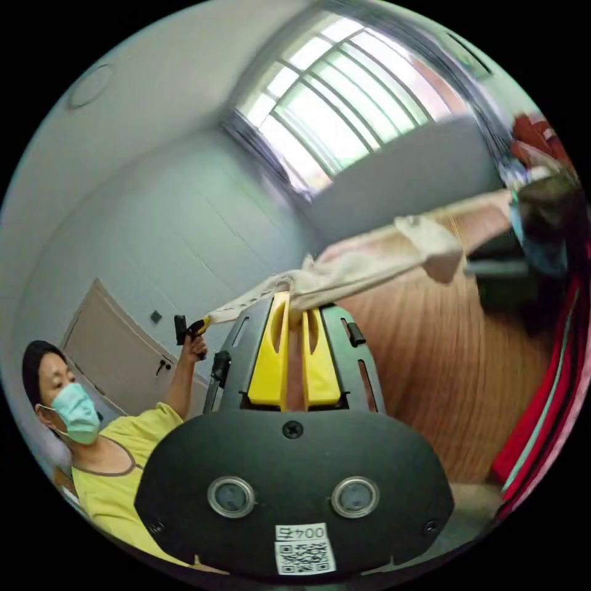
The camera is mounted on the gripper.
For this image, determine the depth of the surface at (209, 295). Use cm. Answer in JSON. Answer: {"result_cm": 157.4}
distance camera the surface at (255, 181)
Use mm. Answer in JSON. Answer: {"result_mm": 1932}
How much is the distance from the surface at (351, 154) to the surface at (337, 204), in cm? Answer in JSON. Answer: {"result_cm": 64.2}
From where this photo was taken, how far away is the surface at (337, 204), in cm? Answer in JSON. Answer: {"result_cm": 189.5}
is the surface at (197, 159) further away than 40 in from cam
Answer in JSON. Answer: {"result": true}
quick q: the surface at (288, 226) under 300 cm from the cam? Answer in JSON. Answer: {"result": true}
